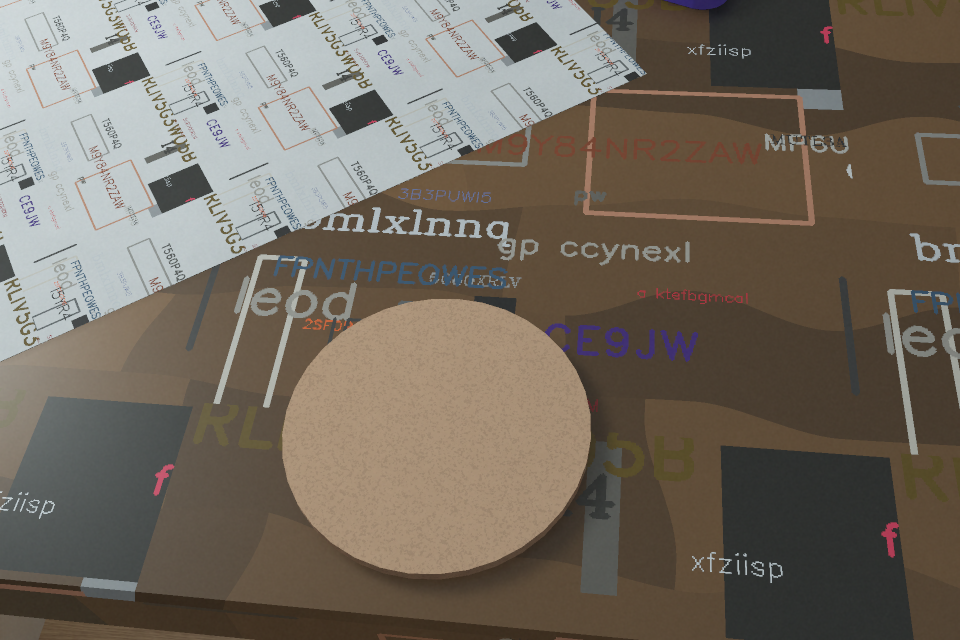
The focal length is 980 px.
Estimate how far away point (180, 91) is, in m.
0.372
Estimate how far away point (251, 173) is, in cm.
34.6
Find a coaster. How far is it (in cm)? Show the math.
Location: (437, 438)
Opposite edges: (282, 439), (590, 439)
Size in the image = 590 - 282 = 308 px
Real size ≈ 8.8 cm
Depth = focal length × real size / size in the image = 980 × 8.8 / 308 = 28.0 cm
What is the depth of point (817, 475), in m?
0.270
